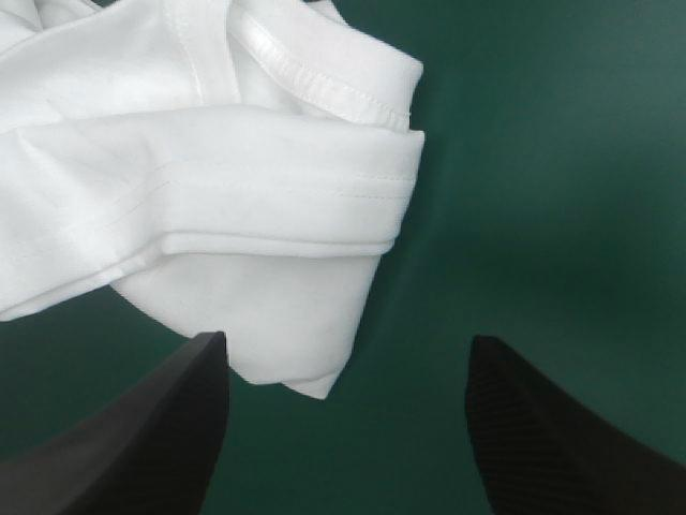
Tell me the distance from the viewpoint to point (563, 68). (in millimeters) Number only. 166
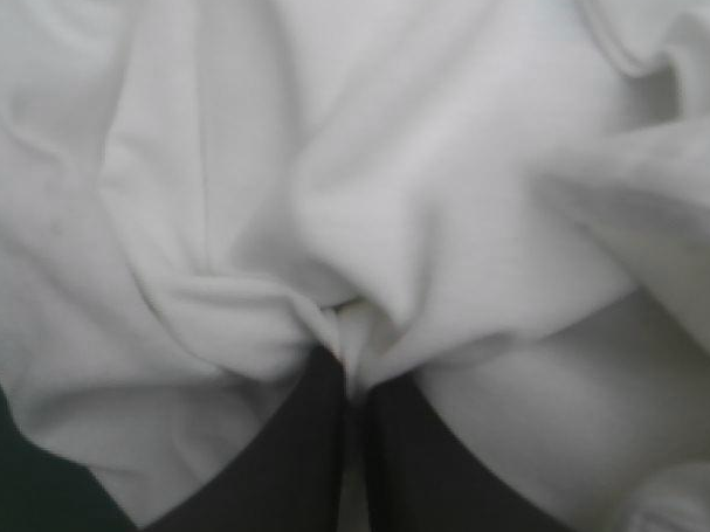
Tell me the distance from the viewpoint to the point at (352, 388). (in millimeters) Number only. 115
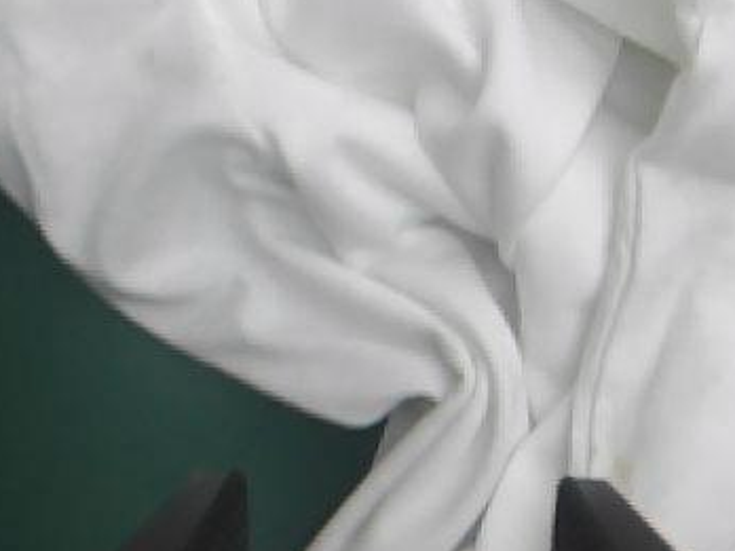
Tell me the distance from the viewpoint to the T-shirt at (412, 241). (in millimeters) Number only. 241
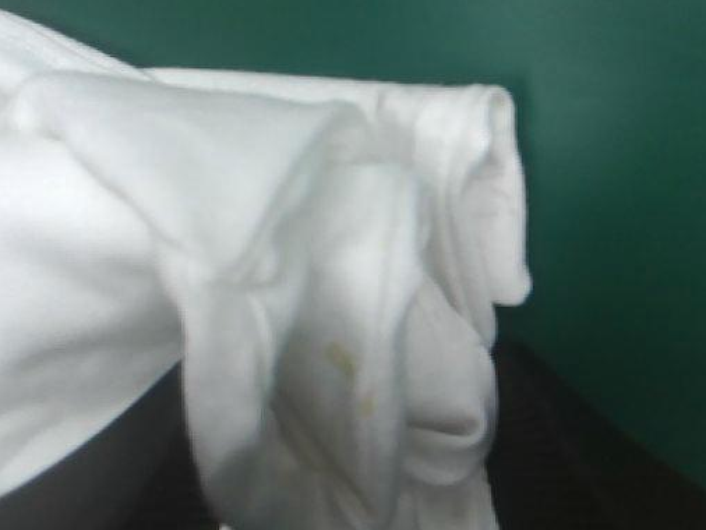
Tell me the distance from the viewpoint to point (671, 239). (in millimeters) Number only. 105
